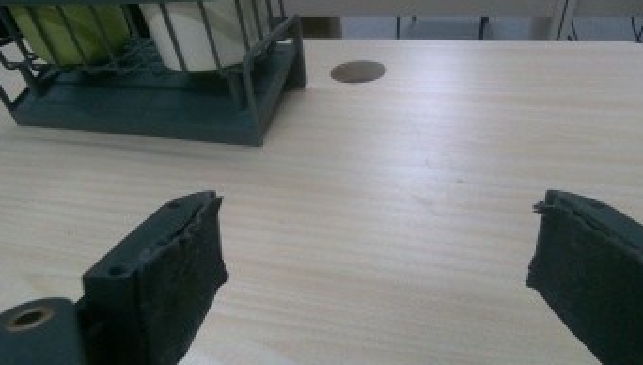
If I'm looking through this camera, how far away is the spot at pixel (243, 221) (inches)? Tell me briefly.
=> It's roughly 8.8 in from the lens.
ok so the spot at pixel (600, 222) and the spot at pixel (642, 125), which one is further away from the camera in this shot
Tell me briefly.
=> The spot at pixel (642, 125) is the farther one.
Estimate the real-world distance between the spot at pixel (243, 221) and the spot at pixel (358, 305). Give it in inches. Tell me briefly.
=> Just about 3.3 in.
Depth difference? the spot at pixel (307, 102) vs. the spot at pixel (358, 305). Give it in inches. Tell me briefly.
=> by 6.1 in
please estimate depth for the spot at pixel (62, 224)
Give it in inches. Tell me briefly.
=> Its depth is about 9.4 in.
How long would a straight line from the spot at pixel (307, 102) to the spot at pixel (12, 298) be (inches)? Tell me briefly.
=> Just about 8.7 in.
